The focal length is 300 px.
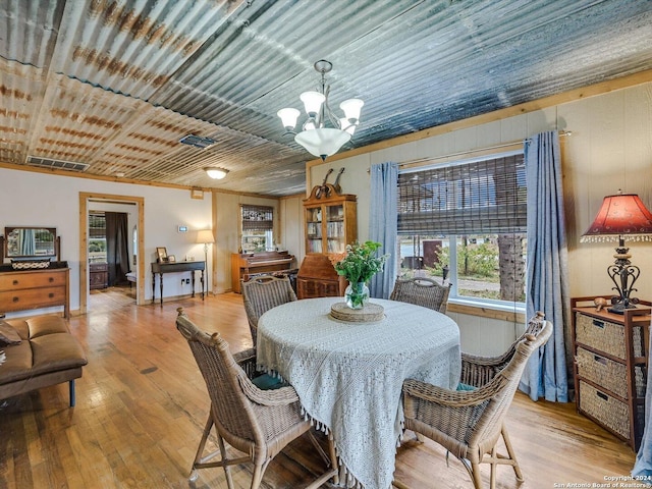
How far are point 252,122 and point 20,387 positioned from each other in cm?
293

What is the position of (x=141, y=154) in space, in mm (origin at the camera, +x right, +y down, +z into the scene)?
(-2726, -1329, 4398)

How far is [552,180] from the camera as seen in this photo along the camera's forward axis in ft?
8.20

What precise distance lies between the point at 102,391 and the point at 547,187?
13.9 ft

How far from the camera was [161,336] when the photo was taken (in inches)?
162

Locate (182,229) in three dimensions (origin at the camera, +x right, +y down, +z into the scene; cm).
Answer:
(-323, -33, 674)

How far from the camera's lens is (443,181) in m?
3.28

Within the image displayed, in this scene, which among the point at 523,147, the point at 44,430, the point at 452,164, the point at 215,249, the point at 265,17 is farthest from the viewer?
the point at 215,249

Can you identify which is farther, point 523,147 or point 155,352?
point 155,352

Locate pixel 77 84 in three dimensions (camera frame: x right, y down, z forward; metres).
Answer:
(-2.02, -1.30, 2.42)

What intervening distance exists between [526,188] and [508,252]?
25.6 inches

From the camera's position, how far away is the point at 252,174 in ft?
18.9

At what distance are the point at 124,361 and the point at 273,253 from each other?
4.79 meters

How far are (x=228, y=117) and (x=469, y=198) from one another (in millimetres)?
2637

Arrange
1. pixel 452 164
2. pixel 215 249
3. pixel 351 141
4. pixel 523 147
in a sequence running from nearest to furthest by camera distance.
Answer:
pixel 523 147 → pixel 452 164 → pixel 351 141 → pixel 215 249

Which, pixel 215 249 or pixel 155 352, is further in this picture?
pixel 215 249

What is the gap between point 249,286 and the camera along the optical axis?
2596mm

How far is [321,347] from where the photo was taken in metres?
1.49

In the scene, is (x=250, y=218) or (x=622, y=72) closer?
(x=622, y=72)

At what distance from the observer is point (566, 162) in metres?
2.56

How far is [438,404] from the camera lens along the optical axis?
1388mm

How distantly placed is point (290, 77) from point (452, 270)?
256 cm

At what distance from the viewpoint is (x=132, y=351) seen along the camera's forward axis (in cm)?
357
